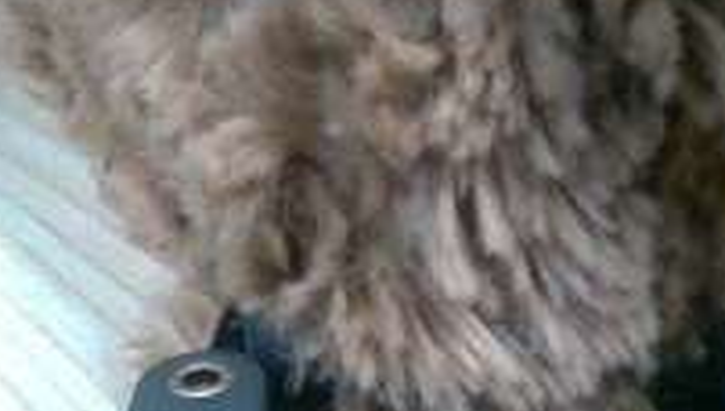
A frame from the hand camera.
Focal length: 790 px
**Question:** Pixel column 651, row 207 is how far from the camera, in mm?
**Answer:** About 74 mm from the camera.

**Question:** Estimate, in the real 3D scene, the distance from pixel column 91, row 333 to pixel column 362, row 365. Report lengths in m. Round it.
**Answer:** Roughly 0.08 m.

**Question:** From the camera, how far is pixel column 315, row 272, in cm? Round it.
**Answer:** Maybe 8 cm.

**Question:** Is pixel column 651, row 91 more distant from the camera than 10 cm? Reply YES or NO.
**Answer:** NO

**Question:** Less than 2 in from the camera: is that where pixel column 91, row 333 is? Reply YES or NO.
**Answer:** NO

